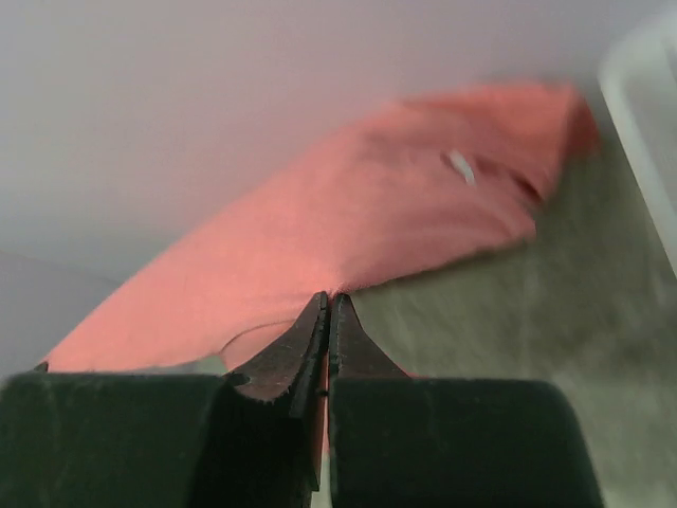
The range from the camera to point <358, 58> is 37.8 cm.
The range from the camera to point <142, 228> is 66.3 cm.
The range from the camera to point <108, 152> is 49.9 cm.
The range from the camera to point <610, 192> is 43.5 cm.
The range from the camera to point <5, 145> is 49.0 cm.
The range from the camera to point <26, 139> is 47.7 cm.
